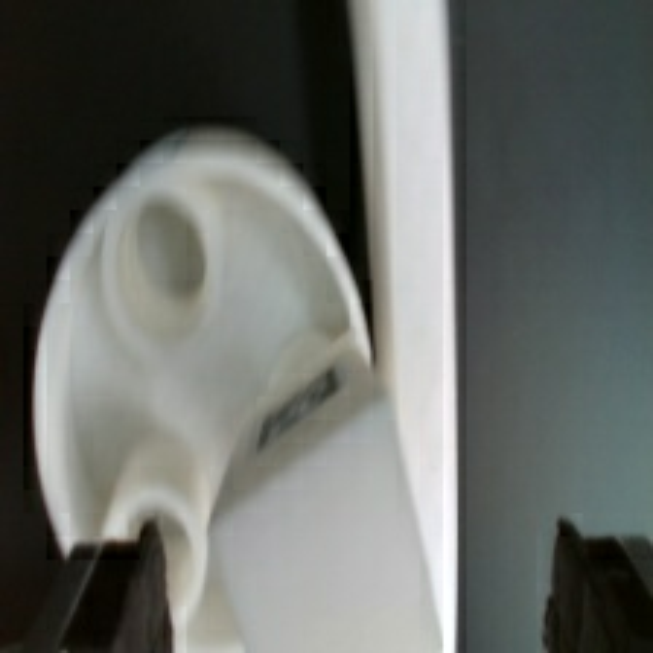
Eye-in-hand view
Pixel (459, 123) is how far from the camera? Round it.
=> 7 inches
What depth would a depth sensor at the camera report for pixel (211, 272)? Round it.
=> 6 inches
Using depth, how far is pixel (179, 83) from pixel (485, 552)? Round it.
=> 6 inches
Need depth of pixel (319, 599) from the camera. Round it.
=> 4 inches
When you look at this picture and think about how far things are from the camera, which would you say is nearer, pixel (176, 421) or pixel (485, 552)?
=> pixel (176, 421)
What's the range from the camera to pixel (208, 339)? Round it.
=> 6 inches
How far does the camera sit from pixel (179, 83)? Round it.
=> 6 inches
